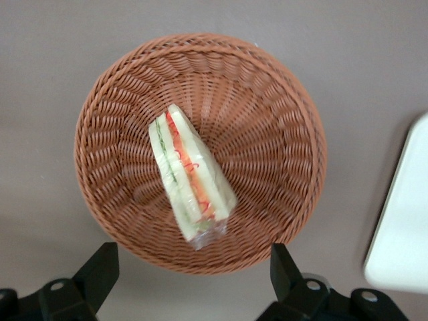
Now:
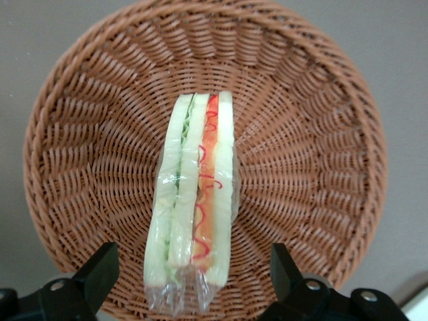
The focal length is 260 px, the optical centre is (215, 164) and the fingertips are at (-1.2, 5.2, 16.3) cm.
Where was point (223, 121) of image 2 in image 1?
[179, 124]
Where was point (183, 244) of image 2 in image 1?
[194, 209]
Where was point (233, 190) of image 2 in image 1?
[205, 163]
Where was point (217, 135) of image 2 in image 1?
[180, 137]
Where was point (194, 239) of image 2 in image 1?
[199, 203]
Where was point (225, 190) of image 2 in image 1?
[201, 166]
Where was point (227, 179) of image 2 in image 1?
[199, 158]
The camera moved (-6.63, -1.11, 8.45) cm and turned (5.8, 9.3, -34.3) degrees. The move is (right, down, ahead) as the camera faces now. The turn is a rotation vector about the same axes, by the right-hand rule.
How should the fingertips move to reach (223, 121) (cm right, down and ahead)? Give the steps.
In image 1: (179, 124)
Lens distortion: small
Corrected for the turn = (179, 124) rotated by (-5.8, -9.3, 34.3) degrees = (160, 123)
Parallax in x = 160 - 223 = -63 px
Pixels from centre = 160 - 215 = -55 px
Depth = (focal length * move right - pixels from centre * move ahead) / parallax = (260 * (-6.63) - (-55) * 8.45) / (-63) = (-1723.8 - (-464.75)) / (-63) = -1259.05 / (-63) = 20.0 cm
Right of the camera = (x - centre x) * depth / focal length = (223 - 215) * 20.0 / 260 = 0.6 cm
Down from the camera = (y - centre y) * depth / focal length = (121 - 164) * 20.0 / 260 = -3.3 cm
Offset = (right, down, depth) - fingertips = (0.6, -3.3, 20.0) - (-1.2, 5.2, 16.3) = (1.8, -8.5, 3.7) cm
If I closed now, would that point be between the fingertips? no
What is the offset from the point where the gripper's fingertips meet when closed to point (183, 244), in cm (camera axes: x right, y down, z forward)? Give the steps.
In image 1: (194, 209)
Lens distortion: small
Corrected for the turn = (194, 209) rotated by (-5.8, -9.3, 34.3) degrees = (121, 204)
Parallax in x = 121 - 183 = -62 px
Pixels from centre = 121 - 215 = -94 px
Depth = (focal length * move right - pixels from centre * move ahead) / parallax = (260 * (-6.63) - (-94) * 8.45) / (-62) = (-1723.8 - (-794.3)) / (-62) = -929.5 / (-62) = 15.0 cm
Right of the camera = (x - centre x) * depth / focal length = (183 - 215) * 15.0 / 260 = -1.8 cm
Down from the camera = (y - centre y) * depth / focal length = (244 - 164) * 15.0 / 260 = 4.6 cm
Offset = (right, down, depth) - fingertips = (-1.8, 4.6, 15.0) - (-1.2, 5.2, 16.3) = (-0.6, -0.6, -1.3) cm
If I closed now, would that point be between the fingertips? yes
